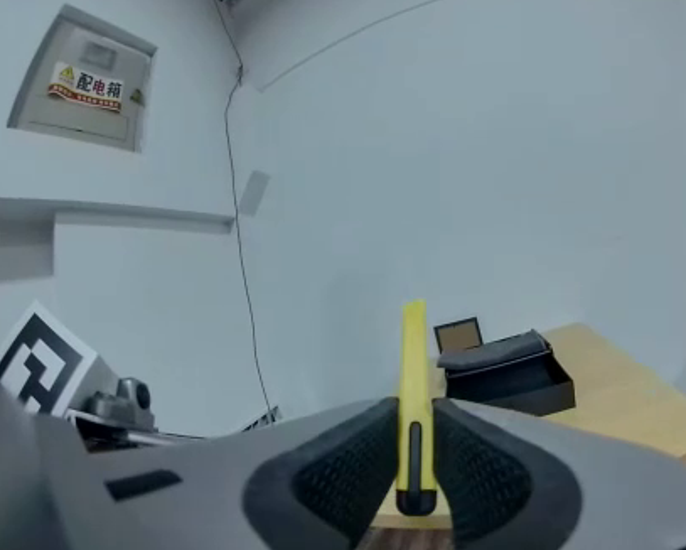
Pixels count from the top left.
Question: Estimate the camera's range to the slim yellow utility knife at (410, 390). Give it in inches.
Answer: Its depth is about 4.3 inches.

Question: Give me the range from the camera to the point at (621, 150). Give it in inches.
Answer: Depth: 18.3 inches.

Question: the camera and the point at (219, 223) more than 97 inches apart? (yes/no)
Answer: No.

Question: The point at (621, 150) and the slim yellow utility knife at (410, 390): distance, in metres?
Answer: Roughly 1.036 metres.

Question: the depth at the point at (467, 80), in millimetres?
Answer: Close to 707 millimetres.

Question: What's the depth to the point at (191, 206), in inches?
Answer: I'd estimate 37.5 inches.

